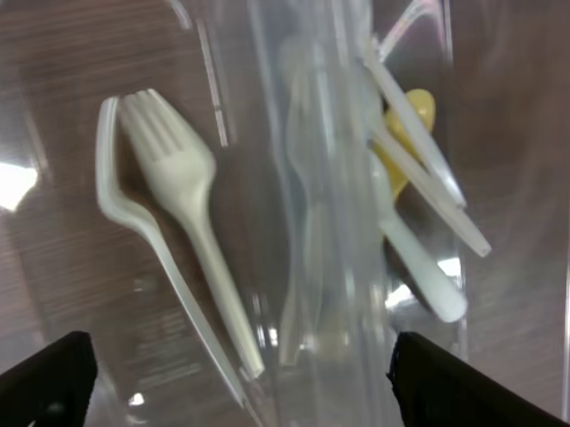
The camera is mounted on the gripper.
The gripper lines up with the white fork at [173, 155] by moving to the left.
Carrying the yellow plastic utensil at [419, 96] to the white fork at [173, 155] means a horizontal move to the left in the frame.
